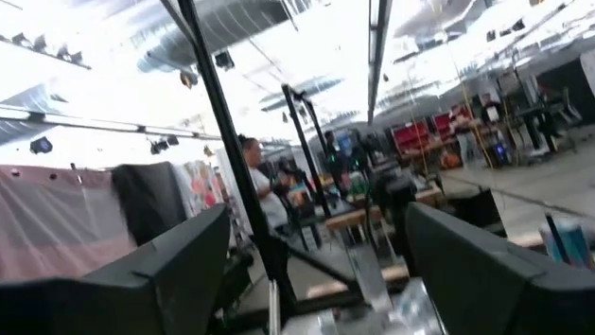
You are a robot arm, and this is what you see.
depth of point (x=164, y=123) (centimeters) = 385.9
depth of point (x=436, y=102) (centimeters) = 429.1
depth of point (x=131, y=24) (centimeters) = 216.2
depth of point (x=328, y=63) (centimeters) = 388.3
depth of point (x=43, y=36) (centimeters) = 203.3
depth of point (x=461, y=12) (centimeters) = 357.7
